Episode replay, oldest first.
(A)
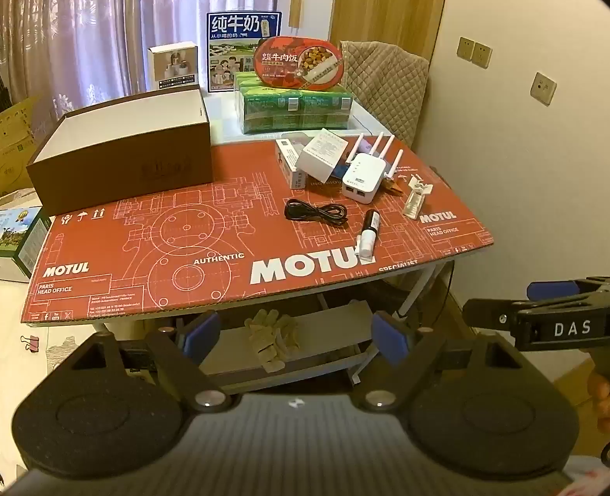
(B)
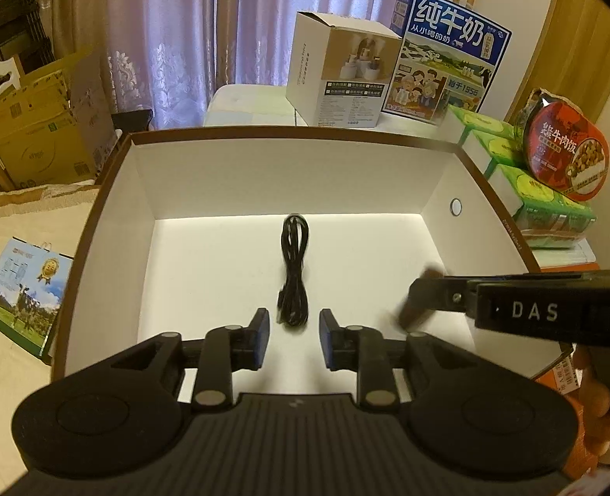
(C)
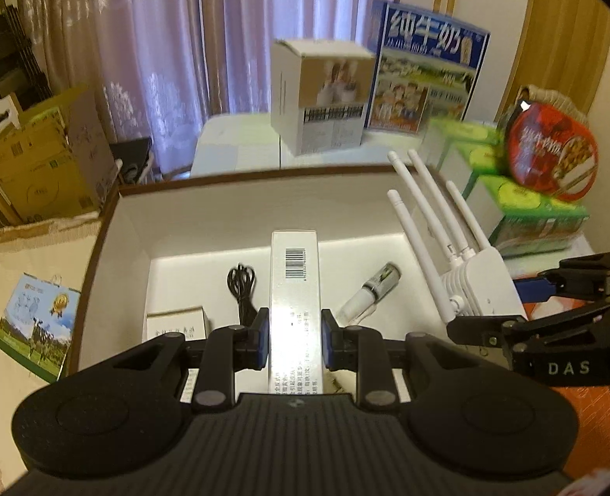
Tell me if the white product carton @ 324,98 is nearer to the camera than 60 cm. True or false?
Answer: true
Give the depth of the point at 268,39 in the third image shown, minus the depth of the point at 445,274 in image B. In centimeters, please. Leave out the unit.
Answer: 75.9
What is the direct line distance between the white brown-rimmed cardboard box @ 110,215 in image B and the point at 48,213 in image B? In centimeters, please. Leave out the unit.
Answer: 74.2
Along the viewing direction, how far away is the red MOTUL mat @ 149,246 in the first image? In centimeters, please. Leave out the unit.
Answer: 37.5
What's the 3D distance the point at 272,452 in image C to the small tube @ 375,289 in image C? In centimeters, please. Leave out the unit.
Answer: 27.0
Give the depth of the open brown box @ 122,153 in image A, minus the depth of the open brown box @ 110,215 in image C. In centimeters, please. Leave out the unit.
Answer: 15.0
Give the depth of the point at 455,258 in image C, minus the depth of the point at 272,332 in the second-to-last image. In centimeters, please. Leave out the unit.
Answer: -7.7
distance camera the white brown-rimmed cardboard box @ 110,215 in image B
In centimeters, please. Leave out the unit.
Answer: 18.3
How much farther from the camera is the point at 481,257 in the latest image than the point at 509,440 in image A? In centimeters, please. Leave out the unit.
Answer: 12.7
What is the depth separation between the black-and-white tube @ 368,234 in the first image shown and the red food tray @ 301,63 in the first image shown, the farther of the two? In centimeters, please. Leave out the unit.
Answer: 17.1
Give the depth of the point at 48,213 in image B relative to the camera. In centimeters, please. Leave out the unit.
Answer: 60.2
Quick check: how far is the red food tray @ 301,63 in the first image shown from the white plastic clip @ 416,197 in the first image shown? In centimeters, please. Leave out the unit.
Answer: 41.0
